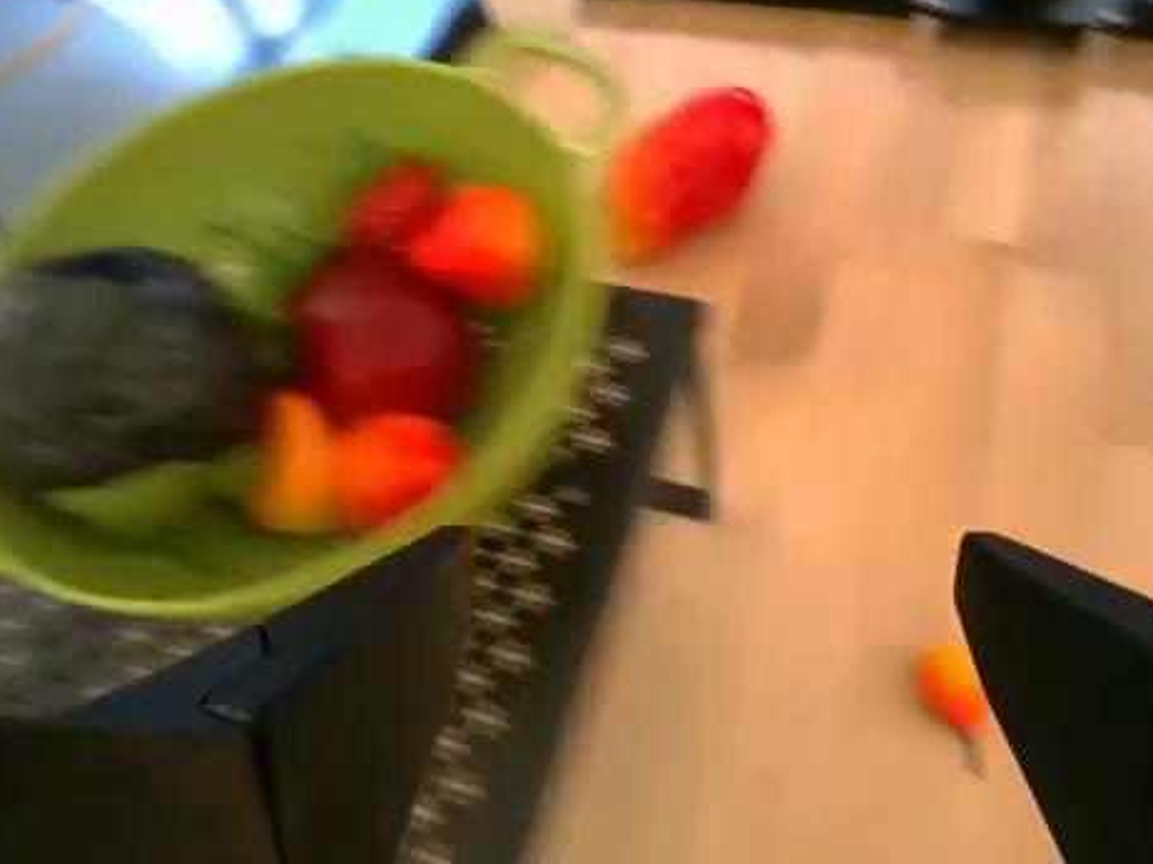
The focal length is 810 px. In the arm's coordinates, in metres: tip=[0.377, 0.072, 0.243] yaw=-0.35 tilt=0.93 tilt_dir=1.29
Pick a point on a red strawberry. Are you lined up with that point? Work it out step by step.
Red strawberry: pixel (399, 200)
Spot straight below the gripper: (721, 816)
Error right in the image: about -0.077 m
Error up in the image: about 0.122 m
Image right, in the arm's axes = (cos(yaw), sin(yaw)) = (cos(-0.35), sin(-0.35)) = (0.939, -0.343)
Image up, in the arm's axes = (-sin(yaw), cos(yaw)) = (0.343, 0.939)
Move = error right * image right + error up * image up = -0.077 * (0.939, -0.343) + 0.122 * (0.343, 0.939) = (-0.030, 0.141) m
New position = tip + move = (0.377, 0.072) + (-0.030, 0.141) = (0.347, 0.213) m
Length of the move = sqrt((-0.030)^2 + 0.141^2) = 0.144 m
Lined up (within 0.02 m)? 0.144 >= 0.02, so no
